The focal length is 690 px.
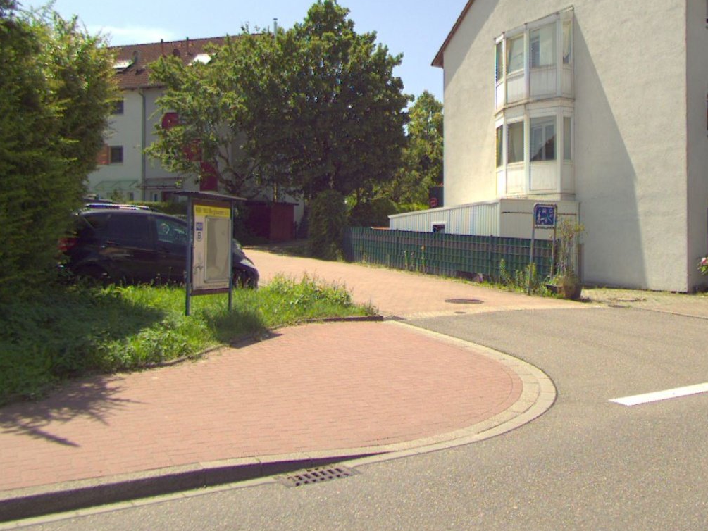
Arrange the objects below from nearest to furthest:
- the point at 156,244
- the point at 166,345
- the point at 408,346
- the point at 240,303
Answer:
the point at 166,345
the point at 408,346
the point at 240,303
the point at 156,244

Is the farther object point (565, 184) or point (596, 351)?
point (565, 184)

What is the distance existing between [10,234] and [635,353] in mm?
7479

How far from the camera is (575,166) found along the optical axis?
67.0 ft

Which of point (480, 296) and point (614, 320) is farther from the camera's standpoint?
point (480, 296)

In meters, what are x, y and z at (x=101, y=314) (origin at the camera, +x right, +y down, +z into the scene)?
(-3.25, 0.60, 9.09)

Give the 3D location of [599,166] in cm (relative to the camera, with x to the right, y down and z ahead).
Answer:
(703, -272, 1954)

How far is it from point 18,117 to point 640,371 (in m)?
7.23

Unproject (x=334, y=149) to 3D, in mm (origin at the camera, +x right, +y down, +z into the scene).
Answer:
(-807, -4656, 28721)

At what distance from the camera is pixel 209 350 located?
26.1 feet

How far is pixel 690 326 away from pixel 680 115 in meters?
8.25

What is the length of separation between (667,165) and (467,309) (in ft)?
29.0

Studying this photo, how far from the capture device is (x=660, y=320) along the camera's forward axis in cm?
1159

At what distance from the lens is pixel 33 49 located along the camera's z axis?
782 cm

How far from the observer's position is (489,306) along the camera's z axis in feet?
40.7

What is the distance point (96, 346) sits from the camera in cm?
721

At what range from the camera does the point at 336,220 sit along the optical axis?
88.2ft

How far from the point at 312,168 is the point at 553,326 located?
19.0 meters

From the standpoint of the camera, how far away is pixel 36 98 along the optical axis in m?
8.04

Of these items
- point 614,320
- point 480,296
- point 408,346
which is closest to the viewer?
point 408,346

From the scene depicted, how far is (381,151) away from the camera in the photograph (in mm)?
30379

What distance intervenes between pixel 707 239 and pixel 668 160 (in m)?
2.32

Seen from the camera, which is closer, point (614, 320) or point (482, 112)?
point (614, 320)
